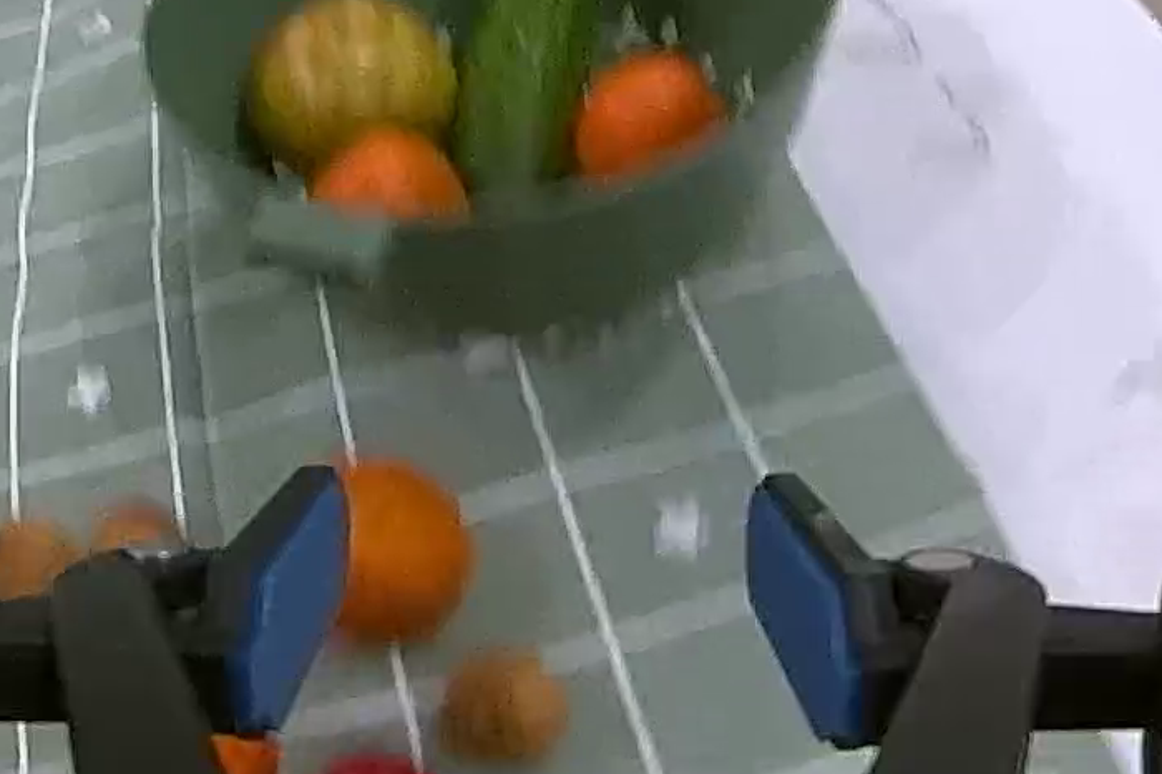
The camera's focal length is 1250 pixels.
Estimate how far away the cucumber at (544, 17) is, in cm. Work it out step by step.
Physical size ≈ 3.8 cm
Endpoints: (478, 3), (603, 30)
Size in the image = √((603 − 478)² + (30 − 3)²) = 128 px
Depth = focal length × physical size / size in the image = 1250 × 3.8 / 128 = 37.1 cm
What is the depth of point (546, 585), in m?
0.288
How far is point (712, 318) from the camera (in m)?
0.340
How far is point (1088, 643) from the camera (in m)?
0.089
